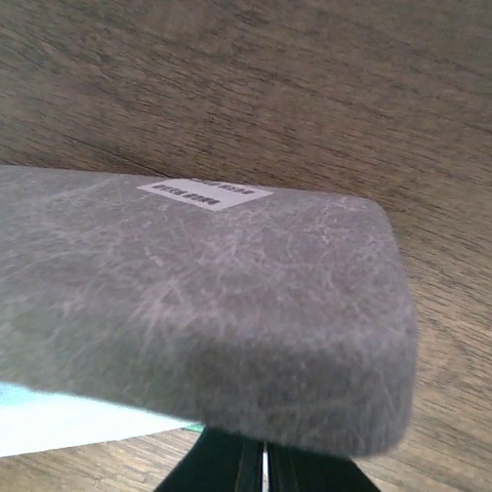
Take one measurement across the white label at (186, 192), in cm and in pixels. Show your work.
Actual span: about 2.8 cm
Edges: (138, 188), (252, 199)
Span in the image = sqrt((252 - 138)^2 + (199 - 188)^2) = 115 px
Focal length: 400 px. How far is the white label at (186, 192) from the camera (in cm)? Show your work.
Depth = focal length * actual span / span in the image = 400 * 2.8 / 115 = 9.7 cm
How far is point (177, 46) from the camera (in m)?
0.120
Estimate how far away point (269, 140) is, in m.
0.121
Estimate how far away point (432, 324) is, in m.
0.124
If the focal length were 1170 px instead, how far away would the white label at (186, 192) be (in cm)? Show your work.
Depth = focal length * actual span / span in the image = 1170 * 2.8 / 115 = 28.5 cm
